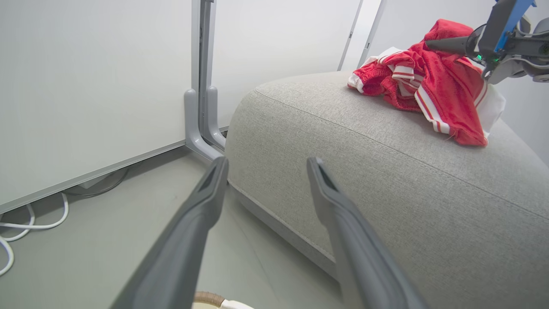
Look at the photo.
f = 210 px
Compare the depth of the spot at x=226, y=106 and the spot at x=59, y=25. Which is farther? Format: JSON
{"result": "spot at x=226, y=106"}

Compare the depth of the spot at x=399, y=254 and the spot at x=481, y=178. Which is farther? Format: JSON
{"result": "spot at x=399, y=254"}

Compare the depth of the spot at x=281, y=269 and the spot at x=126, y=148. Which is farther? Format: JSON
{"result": "spot at x=126, y=148"}

